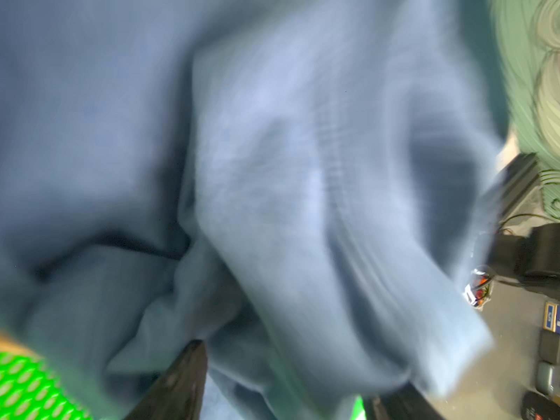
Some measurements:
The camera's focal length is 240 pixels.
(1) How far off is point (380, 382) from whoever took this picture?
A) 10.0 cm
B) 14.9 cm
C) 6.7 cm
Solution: C)
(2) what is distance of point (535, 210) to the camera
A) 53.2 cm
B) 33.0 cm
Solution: A)
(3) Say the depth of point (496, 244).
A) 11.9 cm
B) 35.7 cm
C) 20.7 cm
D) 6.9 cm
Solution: B)
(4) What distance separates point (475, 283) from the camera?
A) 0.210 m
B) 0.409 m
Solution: B)
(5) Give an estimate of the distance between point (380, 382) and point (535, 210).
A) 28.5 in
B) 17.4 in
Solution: A)
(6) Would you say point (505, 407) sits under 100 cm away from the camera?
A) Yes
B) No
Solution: A)
